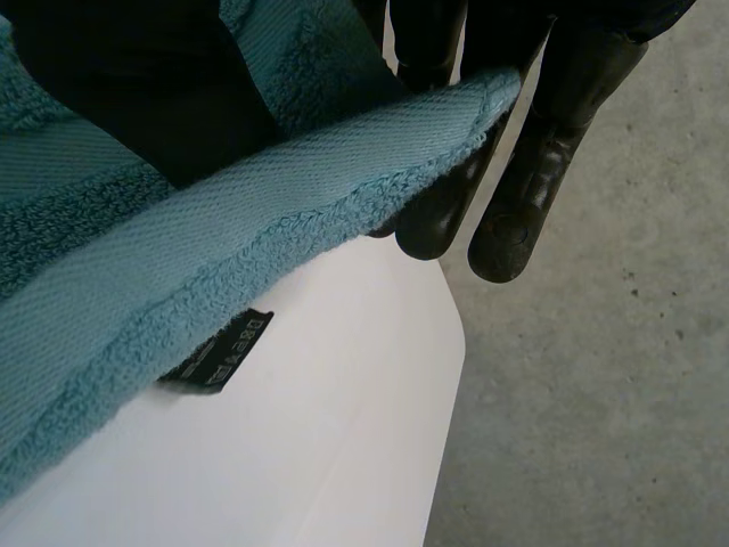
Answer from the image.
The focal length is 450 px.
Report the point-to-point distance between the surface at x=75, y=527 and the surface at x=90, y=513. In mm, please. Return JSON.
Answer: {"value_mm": 5}
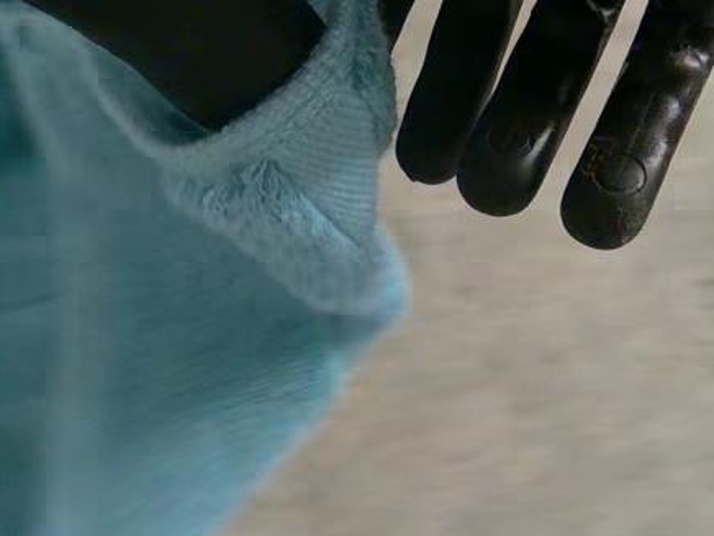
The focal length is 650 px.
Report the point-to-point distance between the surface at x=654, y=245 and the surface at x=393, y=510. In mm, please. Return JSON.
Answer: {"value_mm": 329}
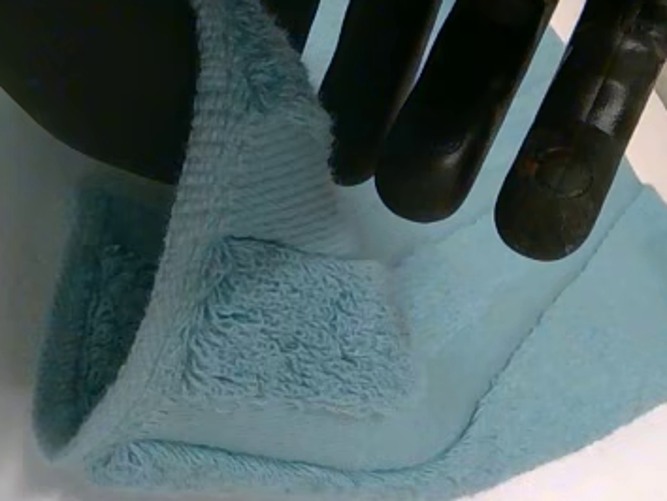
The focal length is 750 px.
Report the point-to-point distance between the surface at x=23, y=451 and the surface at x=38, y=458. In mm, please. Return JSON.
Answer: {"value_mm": 3}
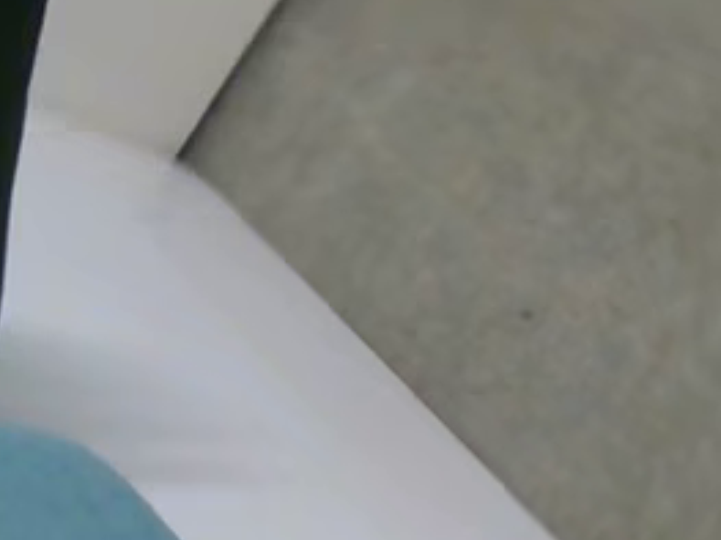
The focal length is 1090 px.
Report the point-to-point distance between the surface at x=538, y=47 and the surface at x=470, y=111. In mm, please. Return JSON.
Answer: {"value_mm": 69}
